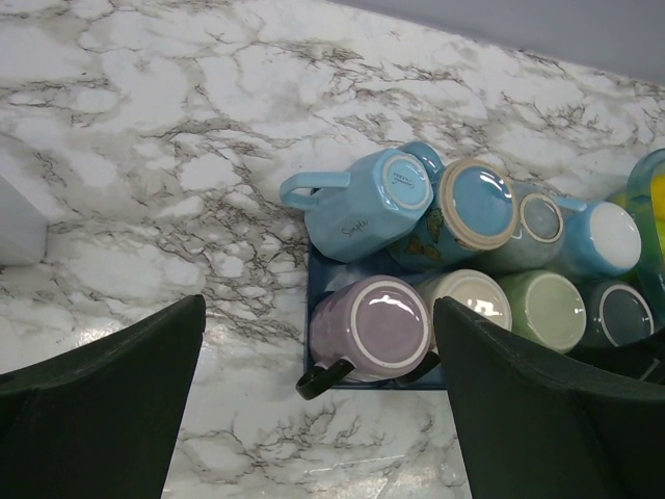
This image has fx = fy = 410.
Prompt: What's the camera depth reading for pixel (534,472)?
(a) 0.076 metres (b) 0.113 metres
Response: a

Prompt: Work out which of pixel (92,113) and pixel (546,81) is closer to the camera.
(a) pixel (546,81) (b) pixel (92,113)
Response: b

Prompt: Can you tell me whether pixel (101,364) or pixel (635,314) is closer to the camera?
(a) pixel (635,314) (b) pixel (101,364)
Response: b

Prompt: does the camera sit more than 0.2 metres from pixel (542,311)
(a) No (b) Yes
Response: b

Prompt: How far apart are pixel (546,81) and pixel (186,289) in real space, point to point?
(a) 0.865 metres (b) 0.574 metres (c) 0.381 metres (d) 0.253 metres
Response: b

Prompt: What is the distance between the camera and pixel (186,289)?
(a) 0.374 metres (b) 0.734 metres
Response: a

